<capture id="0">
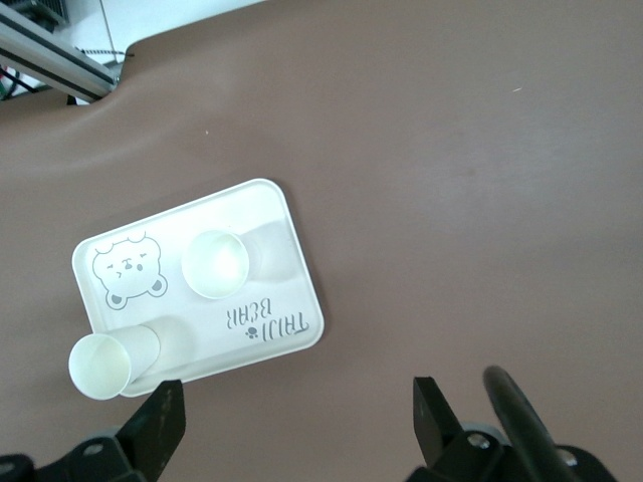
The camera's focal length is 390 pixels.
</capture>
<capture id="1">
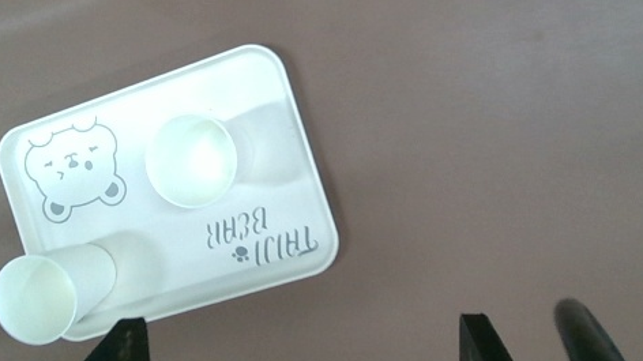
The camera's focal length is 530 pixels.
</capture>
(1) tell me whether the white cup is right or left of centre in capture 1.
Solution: left
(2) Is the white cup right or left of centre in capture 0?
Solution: left
